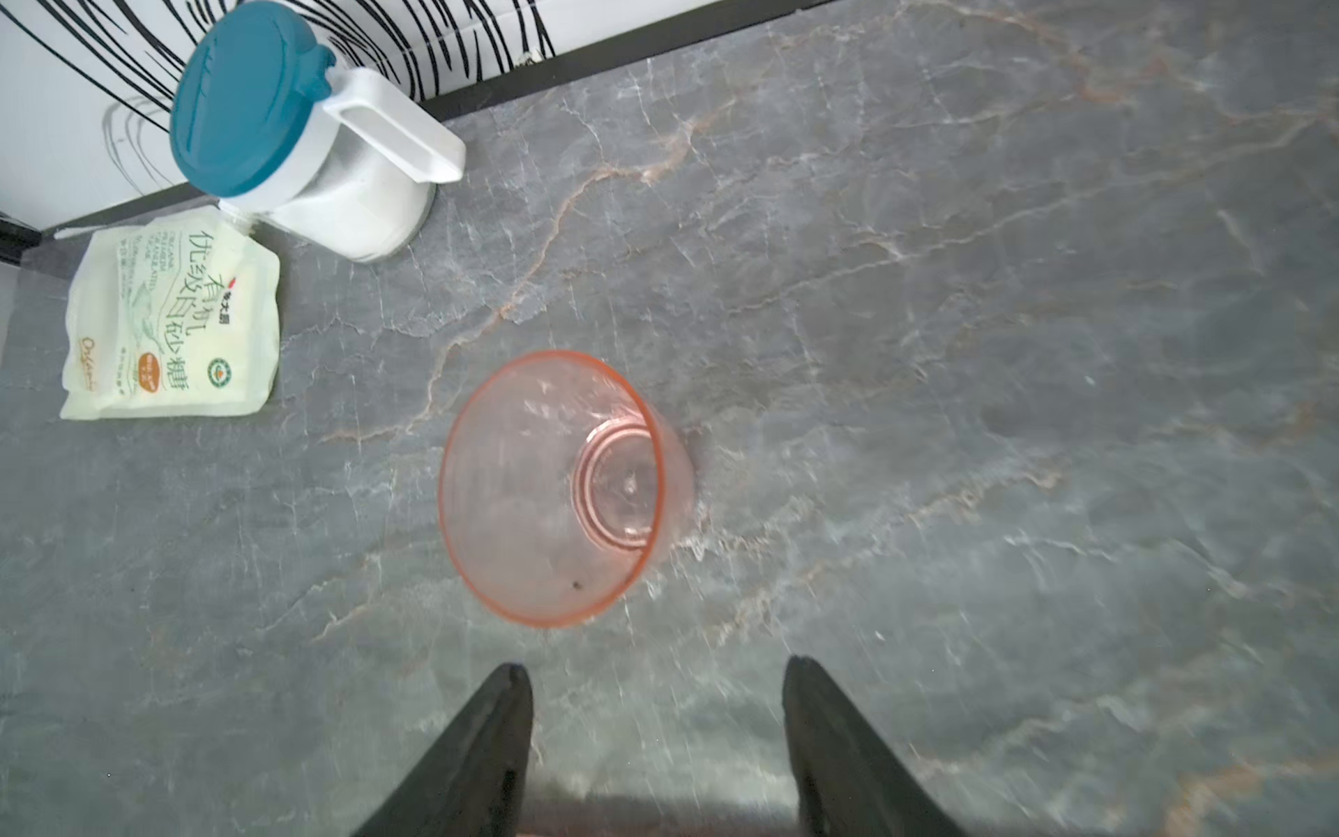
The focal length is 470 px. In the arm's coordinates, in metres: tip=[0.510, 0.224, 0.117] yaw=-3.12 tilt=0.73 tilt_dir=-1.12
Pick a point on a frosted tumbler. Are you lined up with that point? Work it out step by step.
Frosted tumbler: pixel (565, 486)
Going straight down, the gripper lands at: (738, 595)
Offset right in the picture ≈ -0.078 m
Offset up in the picture ≈ 0.042 m
Picture right, in the arm's axes = (cos(yaw), sin(yaw)) = (cos(-3.12), sin(-3.12)) = (-1.000, -0.022)
Picture up, in the arm's axes = (-sin(yaw), cos(yaw)) = (0.022, -1.000)
Move = offset right × picture right + offset up × picture up = -0.078 × (-1.000, -0.022) + 0.042 × (0.022, -1.000) = (0.079, -0.040) m
Target = tip + move = (0.510, 0.224) + (0.079, -0.040) = (0.589, 0.184) m
Length of the move = √(0.079² + (-0.040)²) = 0.089 m
Lined up (within 0.02 m)? 0.089 ≥ 0.02, so no
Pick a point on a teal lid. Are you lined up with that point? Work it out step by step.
Teal lid: pixel (253, 79)
Going straight down, the gripper lands at: (738, 595)
Offset right in the picture ≈ -0.184 m
Offset up in the picture ≈ 0.202 m
Picture right, in the arm's axes = (cos(yaw), sin(yaw)) = (cos(-3.12), sin(-3.12)) = (-1.000, -0.022)
Picture up, in the arm's axes = (-sin(yaw), cos(yaw)) = (0.022, -1.000)
Move = offset right × picture right + offset up × picture up = -0.184 × (-1.000, -0.022) + 0.202 × (0.022, -1.000) = (0.188, -0.198) m
Target = tip + move = (0.510, 0.224) + (0.188, -0.198) = (0.698, 0.026) m
Length of the move = √(0.188² + (-0.198)²) = 0.273 m
Lined up (within 0.02 m)? 0.273 ≥ 0.02, so no
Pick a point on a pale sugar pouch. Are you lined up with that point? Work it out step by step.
Pale sugar pouch: pixel (174, 312)
Going straight down, the gripper lands at: (738, 595)
Offset right in the picture ≈ -0.360 m
Offset up in the picture ≈ 0.153 m
Picture right, in the arm's axes = (cos(yaw), sin(yaw)) = (cos(-3.12), sin(-3.12)) = (-1.000, -0.022)
Picture up, in the arm's axes = (-sin(yaw), cos(yaw)) = (0.022, -1.000)
Move = offset right × picture right + offset up × picture up = -0.360 × (-1.000, -0.022) + 0.153 × (0.022, -1.000) = (0.363, -0.145) m
Target = tip + move = (0.510, 0.224) + (0.363, -0.145) = (0.873, 0.079) m
Length of the move = √(0.363² + (-0.145)²) = 0.391 m
Lined up (within 0.02 m)? 0.391 ≥ 0.02, so no
